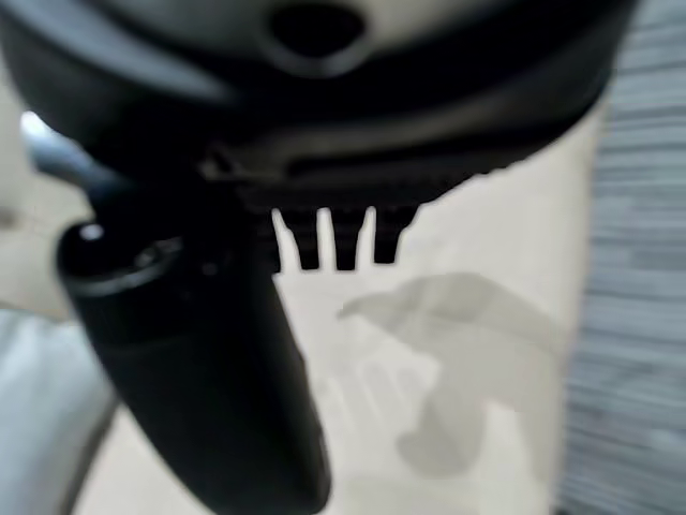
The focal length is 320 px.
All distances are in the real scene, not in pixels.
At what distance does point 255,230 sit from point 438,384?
0.23 m

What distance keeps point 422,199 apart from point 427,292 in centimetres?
23.7

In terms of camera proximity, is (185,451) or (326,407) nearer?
(185,451)

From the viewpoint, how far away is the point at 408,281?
12.40 inches

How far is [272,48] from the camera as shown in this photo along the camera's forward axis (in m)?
0.05

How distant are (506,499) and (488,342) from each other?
0.355ft

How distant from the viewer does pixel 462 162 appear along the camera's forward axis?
6.0 centimetres

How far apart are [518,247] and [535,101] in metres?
0.25

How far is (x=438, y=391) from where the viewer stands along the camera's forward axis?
26.5 centimetres

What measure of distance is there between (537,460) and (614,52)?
0.28 m

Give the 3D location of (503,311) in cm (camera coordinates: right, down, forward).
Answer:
(13.1, 3.5, 26.3)

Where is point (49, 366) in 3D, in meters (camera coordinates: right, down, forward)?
(-0.321, 0.107, 0.353)

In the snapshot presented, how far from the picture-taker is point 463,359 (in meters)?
0.26

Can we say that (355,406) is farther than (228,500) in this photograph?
Yes

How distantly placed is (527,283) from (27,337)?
1.715ft

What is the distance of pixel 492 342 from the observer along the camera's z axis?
258 millimetres

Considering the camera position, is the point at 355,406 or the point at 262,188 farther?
the point at 355,406

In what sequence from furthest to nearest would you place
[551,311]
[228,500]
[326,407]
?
[326,407], [551,311], [228,500]

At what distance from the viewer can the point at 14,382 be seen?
1.094 feet

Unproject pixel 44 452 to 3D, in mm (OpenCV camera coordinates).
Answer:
(-311, 192, 333)

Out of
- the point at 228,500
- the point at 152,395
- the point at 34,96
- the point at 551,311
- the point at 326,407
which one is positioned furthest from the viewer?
the point at 326,407

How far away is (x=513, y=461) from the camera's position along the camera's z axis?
0.773 feet

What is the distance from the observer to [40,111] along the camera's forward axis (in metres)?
0.05
